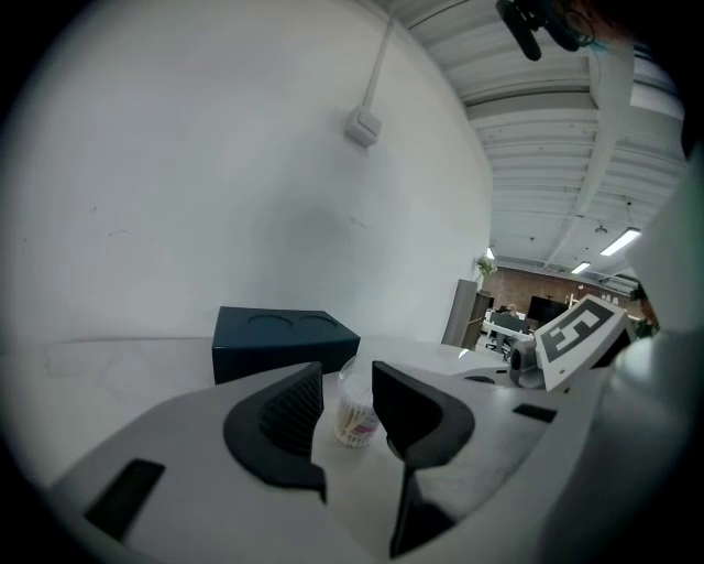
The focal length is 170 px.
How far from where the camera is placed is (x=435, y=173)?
2.010ft

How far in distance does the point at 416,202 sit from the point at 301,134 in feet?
1.45

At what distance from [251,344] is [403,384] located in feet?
0.66

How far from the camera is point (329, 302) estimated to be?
1.359 feet

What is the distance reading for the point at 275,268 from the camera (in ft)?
1.04

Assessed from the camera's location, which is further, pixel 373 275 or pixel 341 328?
pixel 373 275

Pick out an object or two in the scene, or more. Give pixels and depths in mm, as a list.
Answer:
- container (355, 416): 138 mm

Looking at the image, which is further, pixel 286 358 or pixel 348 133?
pixel 348 133

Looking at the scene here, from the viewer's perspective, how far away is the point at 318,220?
353 mm

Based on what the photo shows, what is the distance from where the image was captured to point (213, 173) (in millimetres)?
209

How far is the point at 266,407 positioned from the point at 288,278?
30.7 centimetres

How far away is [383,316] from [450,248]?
1.920 ft

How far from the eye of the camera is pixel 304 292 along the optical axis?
1.206 ft

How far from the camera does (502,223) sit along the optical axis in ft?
8.80

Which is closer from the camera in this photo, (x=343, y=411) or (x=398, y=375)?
(x=398, y=375)

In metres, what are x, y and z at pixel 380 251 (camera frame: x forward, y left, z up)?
(0.488, -0.083, 0.092)

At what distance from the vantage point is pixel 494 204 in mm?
2234

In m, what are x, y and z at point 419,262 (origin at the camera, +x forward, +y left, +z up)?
(0.637, -0.271, 0.079)
